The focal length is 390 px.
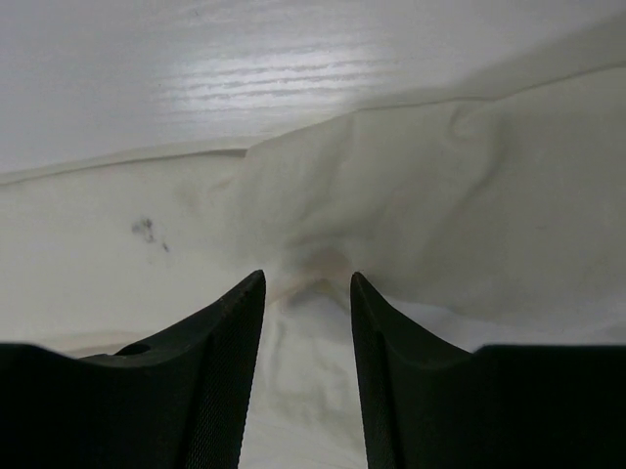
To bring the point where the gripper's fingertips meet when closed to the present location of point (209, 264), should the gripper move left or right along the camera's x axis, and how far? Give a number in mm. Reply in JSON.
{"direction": "left", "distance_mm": 47}

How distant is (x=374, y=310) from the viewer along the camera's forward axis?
10.5 cm

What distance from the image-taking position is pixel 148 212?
178 mm

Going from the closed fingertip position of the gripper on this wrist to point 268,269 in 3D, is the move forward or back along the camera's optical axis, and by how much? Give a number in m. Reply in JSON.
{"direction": "forward", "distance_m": 0.024}

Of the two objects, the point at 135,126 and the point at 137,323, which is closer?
the point at 135,126

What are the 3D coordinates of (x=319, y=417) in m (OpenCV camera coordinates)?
(-0.001, 0.103, 0.212)

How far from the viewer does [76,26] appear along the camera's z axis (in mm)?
150

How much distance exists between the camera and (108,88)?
158 millimetres

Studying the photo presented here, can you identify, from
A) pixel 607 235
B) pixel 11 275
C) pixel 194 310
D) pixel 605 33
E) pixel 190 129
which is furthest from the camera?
pixel 11 275

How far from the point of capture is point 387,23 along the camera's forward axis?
4.87 inches

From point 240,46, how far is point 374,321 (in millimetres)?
108

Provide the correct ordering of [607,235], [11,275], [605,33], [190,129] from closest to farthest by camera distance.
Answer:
[605,33], [607,235], [190,129], [11,275]

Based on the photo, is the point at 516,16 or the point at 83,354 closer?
the point at 516,16

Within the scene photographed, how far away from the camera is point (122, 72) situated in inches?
6.05

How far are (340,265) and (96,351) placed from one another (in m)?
0.176

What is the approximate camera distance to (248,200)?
6.35 inches

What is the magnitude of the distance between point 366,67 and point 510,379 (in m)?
0.120

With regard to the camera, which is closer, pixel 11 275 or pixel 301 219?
pixel 301 219

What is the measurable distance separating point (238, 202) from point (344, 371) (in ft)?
0.323

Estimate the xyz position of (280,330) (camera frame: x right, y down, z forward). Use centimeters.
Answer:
(-2.0, 4.9, 18.8)

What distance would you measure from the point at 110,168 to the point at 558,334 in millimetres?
207

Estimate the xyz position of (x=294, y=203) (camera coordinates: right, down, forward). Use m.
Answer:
(-0.011, -0.011, 0.156)

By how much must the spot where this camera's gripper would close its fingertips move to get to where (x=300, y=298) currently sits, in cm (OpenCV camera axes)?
(-0.4, 1.2, 2.7)

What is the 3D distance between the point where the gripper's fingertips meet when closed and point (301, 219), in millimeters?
26

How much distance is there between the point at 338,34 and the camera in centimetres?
12.9

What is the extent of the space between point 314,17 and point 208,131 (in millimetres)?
60

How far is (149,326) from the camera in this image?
0.693 feet
